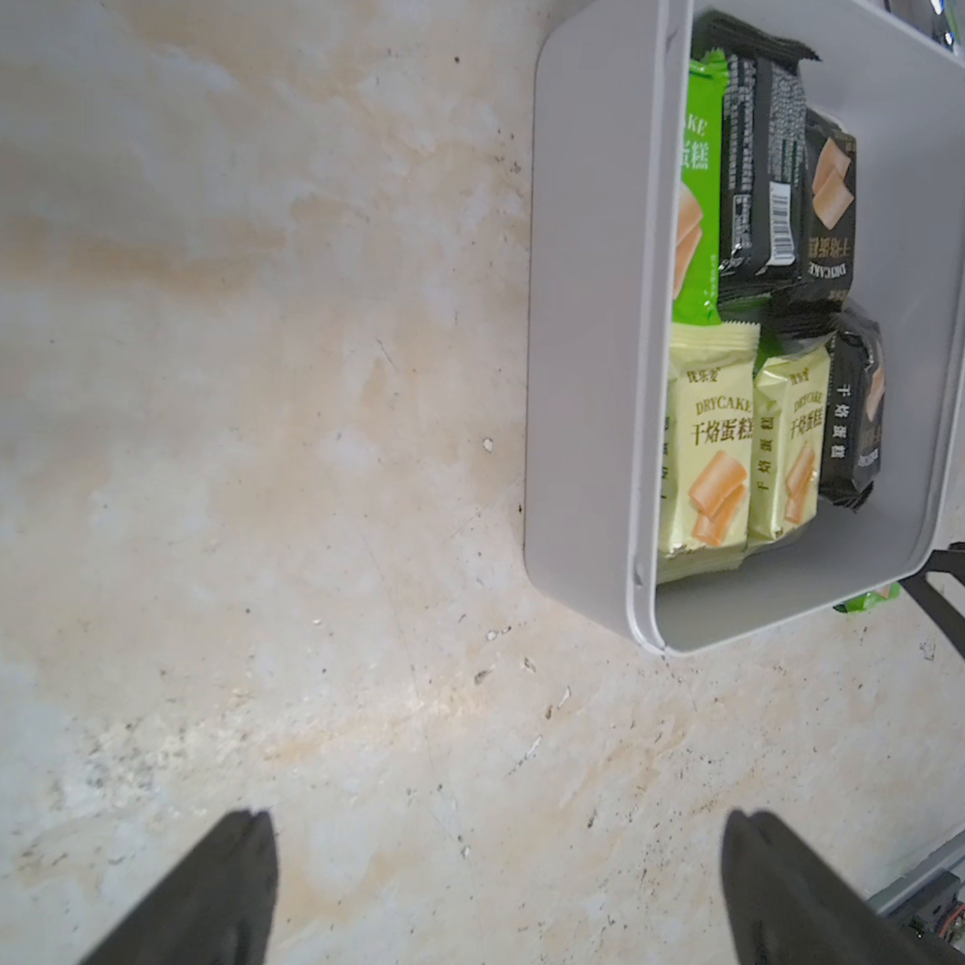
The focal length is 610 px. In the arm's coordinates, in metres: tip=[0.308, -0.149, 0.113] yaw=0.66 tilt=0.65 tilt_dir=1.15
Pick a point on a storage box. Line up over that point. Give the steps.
Storage box: at (914, 100)
Spot straight below the gripper: (283, 605)
Error right in the picture ~ 0.237 m
Error up in the picture ~ 0.155 m
Picture right, in the arm's axes = (cos(yaw), sin(yaw)) = (cos(0.66), sin(0.66)) = (0.790, 0.613)
Picture up, in the arm's axes = (-sin(yaw), cos(yaw)) = (-0.613, 0.790)
Move = error right * picture right + error up * picture up = 0.237 * (0.790, 0.613) + 0.155 * (-0.613, 0.790) = (0.092, 0.268) m
Target = tip + move = (0.308, -0.149) + (0.092, 0.268) = (0.400, 0.119) m
Distance to move = sqrt(0.092**2 + 0.268**2) = 0.283 m
Lined up before the move (within 0.02 m)? 0.283 >= 0.02, so no
